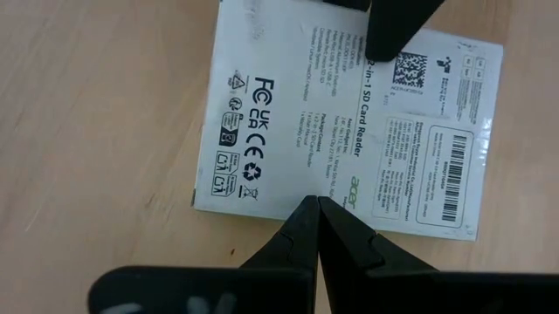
Along the viewing direction, how far away is the spot at (127, 34) in millimetres? Format: JSON
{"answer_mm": 124}
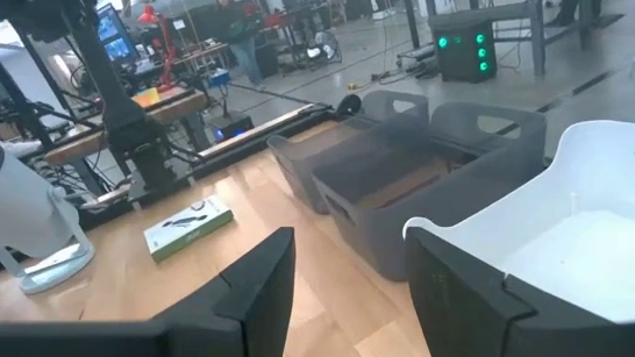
Along the viewing direction, how far away is the spot at (439, 268) in millimetres? Format: JSON
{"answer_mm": 82}
